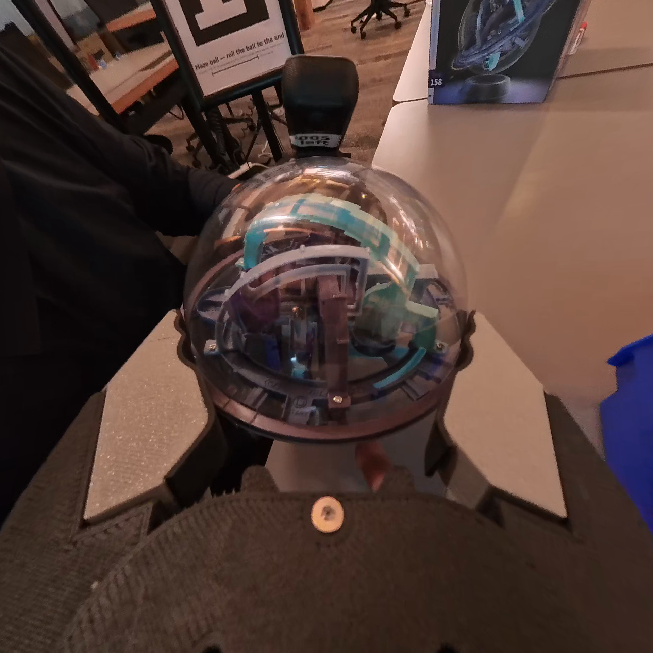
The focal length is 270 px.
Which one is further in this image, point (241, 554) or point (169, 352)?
point (169, 352)

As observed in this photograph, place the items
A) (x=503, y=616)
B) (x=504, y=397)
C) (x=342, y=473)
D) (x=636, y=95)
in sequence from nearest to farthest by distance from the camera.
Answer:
1. (x=503, y=616)
2. (x=504, y=397)
3. (x=342, y=473)
4. (x=636, y=95)

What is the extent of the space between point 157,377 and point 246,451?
259 millimetres

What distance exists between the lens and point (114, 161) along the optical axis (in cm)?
31.0

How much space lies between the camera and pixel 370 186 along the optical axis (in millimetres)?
123

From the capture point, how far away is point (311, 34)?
3786mm

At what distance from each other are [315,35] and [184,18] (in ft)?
15.24

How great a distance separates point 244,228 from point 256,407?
0.08m

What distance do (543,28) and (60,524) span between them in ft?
1.96

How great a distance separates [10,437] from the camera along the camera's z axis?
20.6cm

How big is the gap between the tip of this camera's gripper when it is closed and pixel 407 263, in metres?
0.05

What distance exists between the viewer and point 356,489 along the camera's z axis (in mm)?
200

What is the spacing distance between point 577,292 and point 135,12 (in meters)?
2.71

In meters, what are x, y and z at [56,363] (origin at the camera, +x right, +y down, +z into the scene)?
(-0.229, 0.032, 0.232)

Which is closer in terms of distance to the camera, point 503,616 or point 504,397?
point 503,616

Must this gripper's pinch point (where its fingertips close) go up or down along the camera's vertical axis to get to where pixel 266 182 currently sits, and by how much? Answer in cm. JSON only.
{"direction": "up", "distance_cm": 5.2}

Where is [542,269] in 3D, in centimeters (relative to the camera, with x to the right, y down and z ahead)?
(20.4, -5.4, 25.9)

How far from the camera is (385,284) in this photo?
0.357 feet

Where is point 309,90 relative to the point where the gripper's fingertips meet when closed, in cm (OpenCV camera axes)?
(-0.9, -12.2, 0.4)

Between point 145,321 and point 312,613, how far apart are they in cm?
32.5

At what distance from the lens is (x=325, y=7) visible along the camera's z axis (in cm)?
431.7

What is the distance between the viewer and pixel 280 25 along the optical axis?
52.7cm

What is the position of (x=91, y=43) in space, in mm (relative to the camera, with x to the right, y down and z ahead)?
(-2335, -2815, 2724)

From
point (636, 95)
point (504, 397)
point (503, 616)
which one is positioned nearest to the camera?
point (503, 616)

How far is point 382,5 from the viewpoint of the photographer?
313.1 centimetres

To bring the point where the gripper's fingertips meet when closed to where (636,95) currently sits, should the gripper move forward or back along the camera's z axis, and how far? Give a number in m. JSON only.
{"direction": "forward", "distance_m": 0.204}

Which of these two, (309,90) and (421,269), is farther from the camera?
(309,90)
